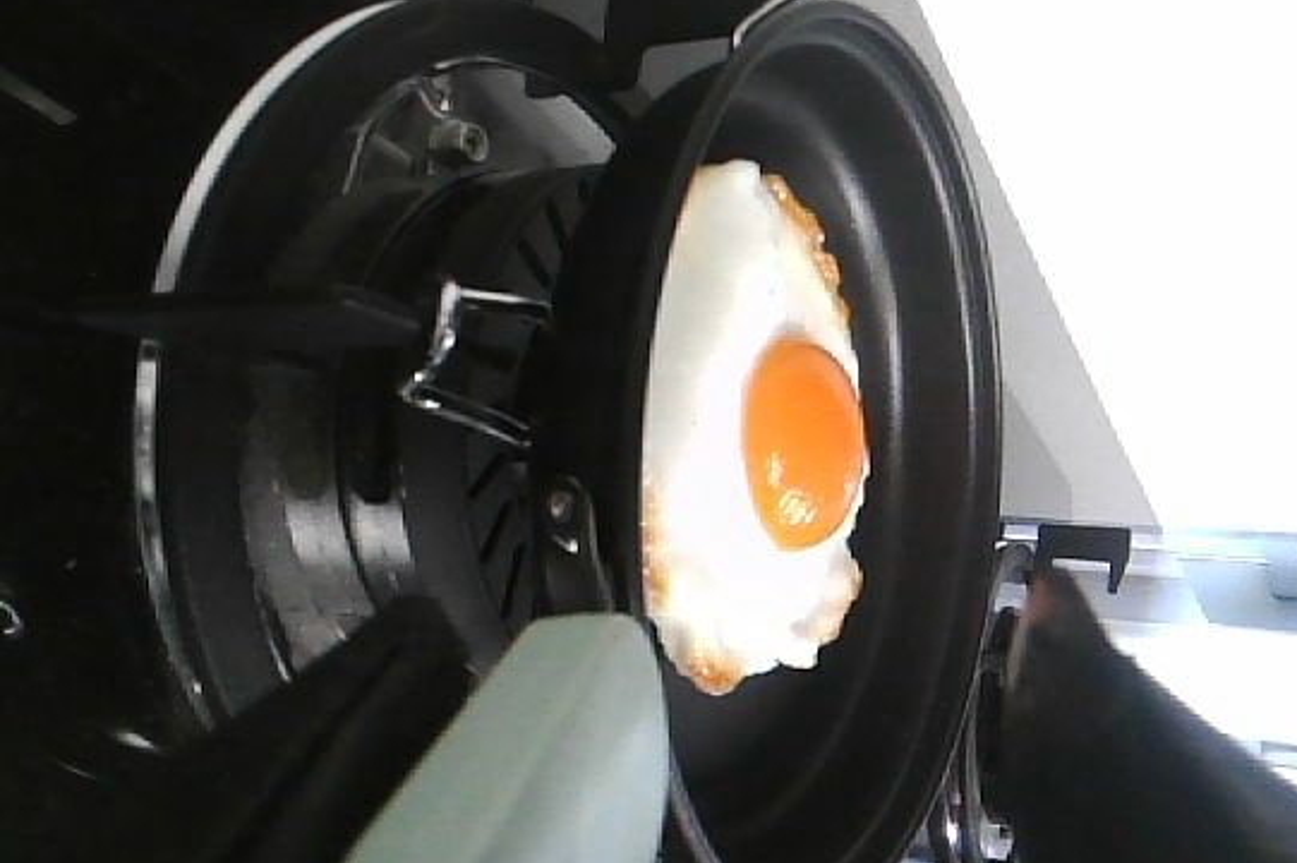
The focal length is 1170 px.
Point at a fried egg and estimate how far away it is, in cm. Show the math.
Pixel: (753, 466)
Edges: (755, 164), (755, 672)
Apparent size = 672 - 164 = 508 px
Actual size ~ 9.8 cm
Depth = focal length * actual size / apparent size = 1170 * 9.8 / 508 = 22.6 cm
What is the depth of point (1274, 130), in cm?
54.8
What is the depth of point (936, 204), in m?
0.276
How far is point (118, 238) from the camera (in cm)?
18.3
